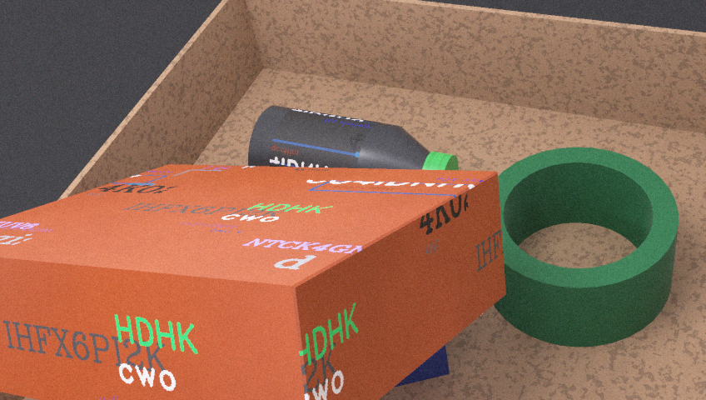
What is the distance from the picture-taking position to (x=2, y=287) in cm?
38.7

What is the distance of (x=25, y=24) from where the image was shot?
82.9cm

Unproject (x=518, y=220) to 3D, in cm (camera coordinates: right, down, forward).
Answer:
(9.2, 1.1, 56.0)

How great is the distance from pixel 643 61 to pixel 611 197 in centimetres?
9.6

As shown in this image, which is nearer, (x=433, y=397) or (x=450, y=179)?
(x=450, y=179)

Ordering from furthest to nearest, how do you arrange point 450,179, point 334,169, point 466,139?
point 466,139
point 334,169
point 450,179

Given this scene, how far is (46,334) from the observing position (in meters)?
0.38

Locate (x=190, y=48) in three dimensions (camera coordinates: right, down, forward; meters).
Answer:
(-0.104, -0.096, 0.638)

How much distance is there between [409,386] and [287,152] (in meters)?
0.16

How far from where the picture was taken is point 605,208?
1.845ft

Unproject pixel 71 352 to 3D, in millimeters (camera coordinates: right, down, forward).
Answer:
(-106, 57, 375)

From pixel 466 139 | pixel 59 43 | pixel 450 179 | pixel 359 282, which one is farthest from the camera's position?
pixel 59 43

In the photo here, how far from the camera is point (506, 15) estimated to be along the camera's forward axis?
0.61 metres

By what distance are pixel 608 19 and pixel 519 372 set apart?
1.026 feet

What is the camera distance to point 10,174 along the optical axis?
0.69m

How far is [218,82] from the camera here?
0.68 meters

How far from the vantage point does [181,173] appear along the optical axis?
1.688ft

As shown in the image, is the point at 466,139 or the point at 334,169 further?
the point at 466,139

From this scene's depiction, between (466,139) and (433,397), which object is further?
(466,139)

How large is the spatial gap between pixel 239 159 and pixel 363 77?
0.350 feet

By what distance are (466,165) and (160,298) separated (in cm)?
31.9

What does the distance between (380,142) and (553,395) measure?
172 millimetres

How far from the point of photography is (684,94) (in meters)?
0.60
